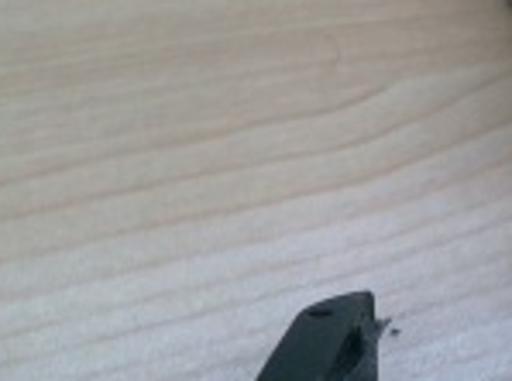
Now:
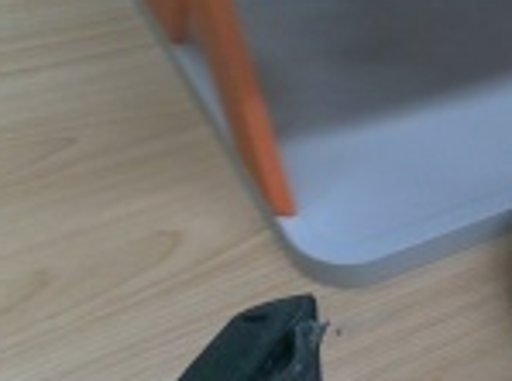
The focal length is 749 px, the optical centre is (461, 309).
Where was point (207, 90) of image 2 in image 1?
out of view
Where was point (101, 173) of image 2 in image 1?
out of view
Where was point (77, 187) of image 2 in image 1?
out of view
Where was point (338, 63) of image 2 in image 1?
out of view
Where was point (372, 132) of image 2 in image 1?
out of view
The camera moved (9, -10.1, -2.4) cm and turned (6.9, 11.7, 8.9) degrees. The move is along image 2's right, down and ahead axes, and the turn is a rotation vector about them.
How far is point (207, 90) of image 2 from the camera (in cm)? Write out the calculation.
Match in image 1: out of view, so can't triangulate
Depth by eye ~ 28.9 cm
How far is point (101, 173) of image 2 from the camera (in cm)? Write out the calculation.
Match in image 1: out of view, so can't triangulate
Depth by eye ~ 27.0 cm
